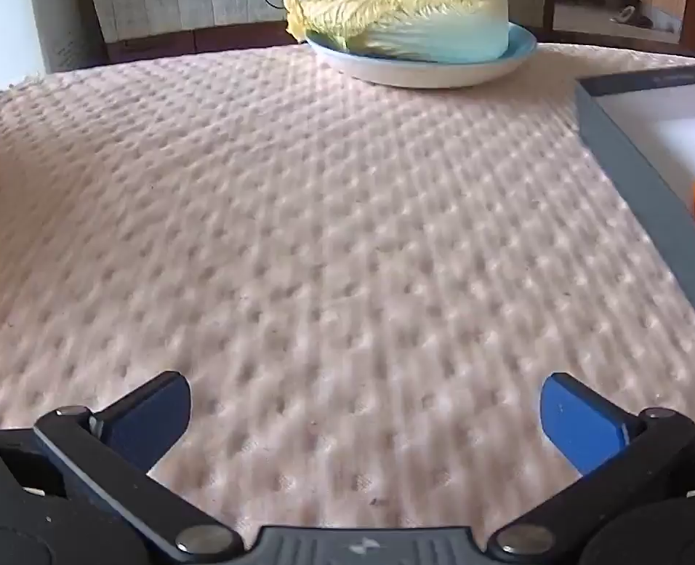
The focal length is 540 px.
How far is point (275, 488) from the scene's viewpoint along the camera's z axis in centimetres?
16.2

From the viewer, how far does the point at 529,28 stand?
199.4 cm

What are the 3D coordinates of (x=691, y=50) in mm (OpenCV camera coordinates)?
(1749, -1159, 2172)

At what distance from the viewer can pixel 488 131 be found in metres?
0.348

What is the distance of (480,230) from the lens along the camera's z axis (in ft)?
0.867

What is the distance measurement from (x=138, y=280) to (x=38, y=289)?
2.13 inches

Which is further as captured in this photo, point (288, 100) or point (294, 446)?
point (288, 100)

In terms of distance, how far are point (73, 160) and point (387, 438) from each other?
288 mm

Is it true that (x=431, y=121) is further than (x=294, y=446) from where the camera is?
Yes

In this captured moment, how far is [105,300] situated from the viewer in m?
0.228

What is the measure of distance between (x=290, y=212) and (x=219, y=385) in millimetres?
113

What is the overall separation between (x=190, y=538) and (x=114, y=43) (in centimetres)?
193.2

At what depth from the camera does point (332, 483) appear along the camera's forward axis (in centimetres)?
16.3

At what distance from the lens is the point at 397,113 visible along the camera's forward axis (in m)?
0.370

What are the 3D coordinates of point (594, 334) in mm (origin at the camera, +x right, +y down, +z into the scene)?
(101, 22, 206)

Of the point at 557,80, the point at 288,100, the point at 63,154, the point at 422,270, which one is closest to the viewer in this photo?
the point at 422,270

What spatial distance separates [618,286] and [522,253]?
4.9cm

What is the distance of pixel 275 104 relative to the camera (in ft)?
1.271

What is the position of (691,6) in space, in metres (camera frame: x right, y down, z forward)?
(1.740, -1.373, 2.080)

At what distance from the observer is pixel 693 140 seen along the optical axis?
12.42 inches

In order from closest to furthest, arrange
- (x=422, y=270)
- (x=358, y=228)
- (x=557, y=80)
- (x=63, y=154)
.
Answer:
(x=422, y=270), (x=358, y=228), (x=63, y=154), (x=557, y=80)

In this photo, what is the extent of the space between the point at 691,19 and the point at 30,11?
113.30 inches

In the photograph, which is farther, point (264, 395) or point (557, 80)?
point (557, 80)
